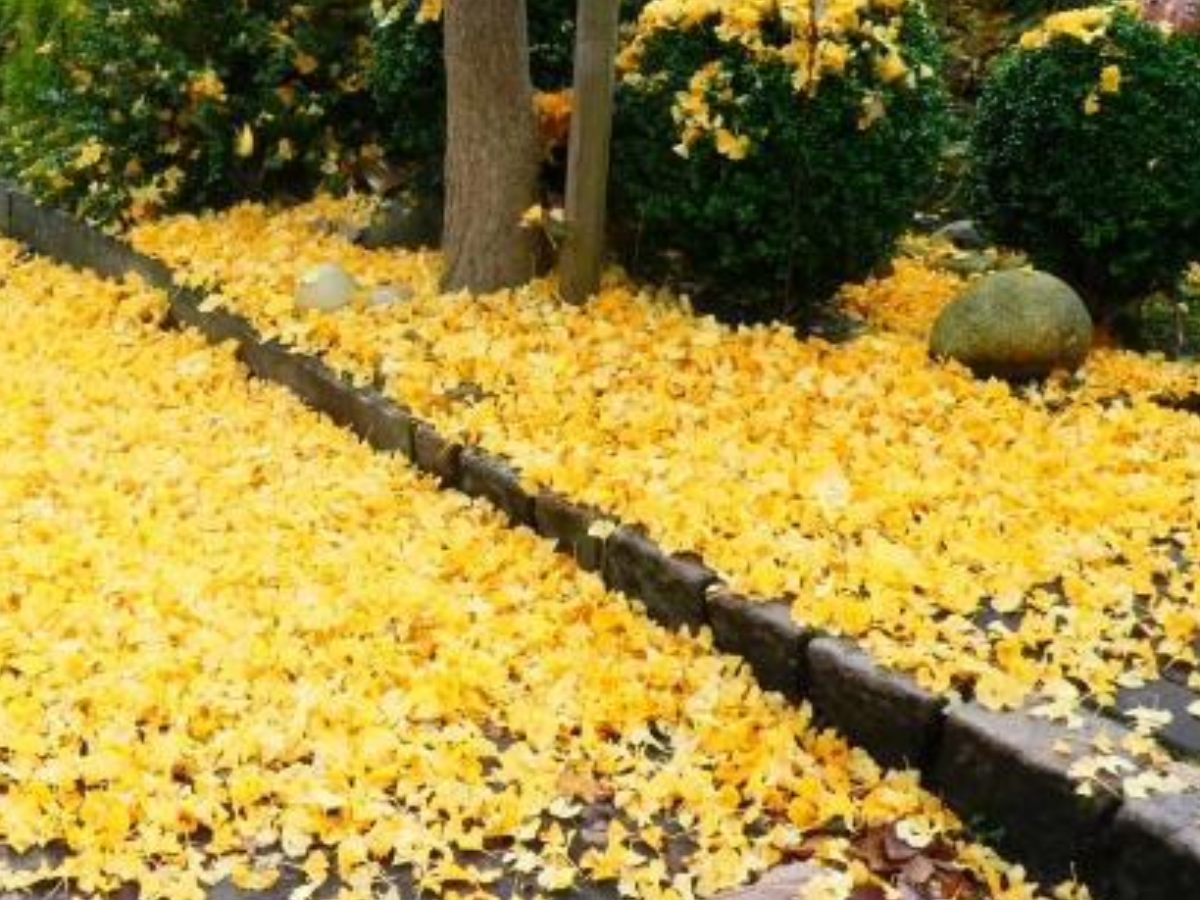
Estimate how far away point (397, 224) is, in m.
6.17
